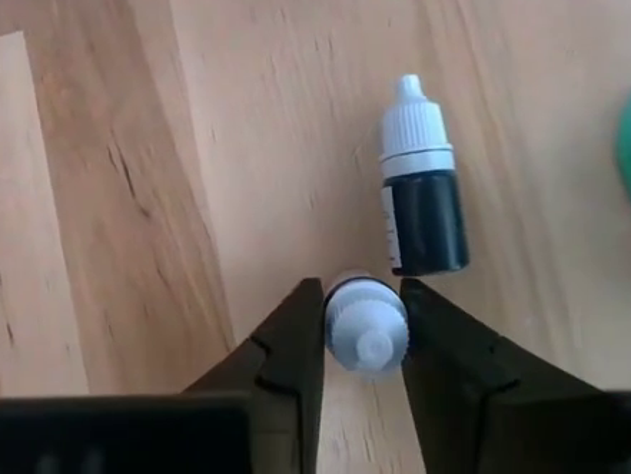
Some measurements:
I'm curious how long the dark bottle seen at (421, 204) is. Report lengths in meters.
About 0.049 m.
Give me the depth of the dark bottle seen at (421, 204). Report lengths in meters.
0.104 m, roughly.
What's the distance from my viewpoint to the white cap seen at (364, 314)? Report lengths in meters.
Approximately 0.084 m.
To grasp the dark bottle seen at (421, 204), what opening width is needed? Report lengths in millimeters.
I'd put it at 16 mm.
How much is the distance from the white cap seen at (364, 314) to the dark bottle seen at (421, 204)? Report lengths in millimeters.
Just about 32 mm.
